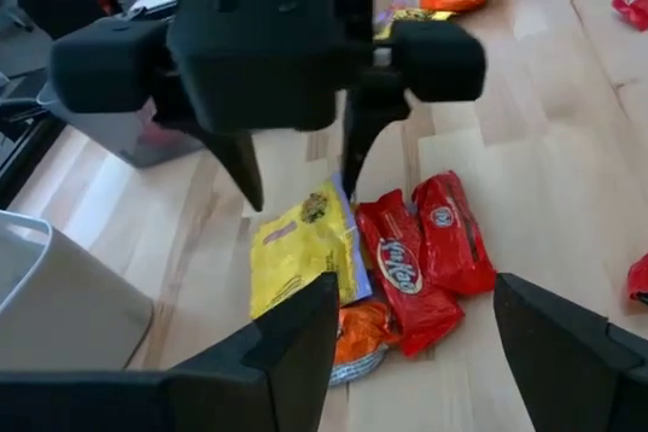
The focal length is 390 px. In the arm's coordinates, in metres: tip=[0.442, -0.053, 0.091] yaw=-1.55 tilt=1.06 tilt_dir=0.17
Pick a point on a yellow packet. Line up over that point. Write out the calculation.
Yellow packet: at (304, 245)
Where the gripper would land: (455, 386)
Gap right in the picture ≈ -0.071 m
Gap up in the picture ≈ 0.071 m
Picture right, in the arm's axes = (cos(yaw), sin(yaw)) = (cos(-1.55), sin(-1.55)) = (0.021, -1.000)
Picture up, in the arm's axes = (-sin(yaw), cos(yaw)) = (1.000, 0.021)
Move = gap right × picture right + gap up × picture up = -0.071 × (0.021, -1.000) + 0.071 × (1.000, 0.021) = (0.070, 0.072) m
Goal = tip + move = (0.442, -0.053) + (0.070, 0.072) = (0.512, 0.019) m
Length of the move = √(0.070² + 0.072²) = 0.100 m
Lined up before moving (within 0.02 m)? 0.100 ≥ 0.02, so no
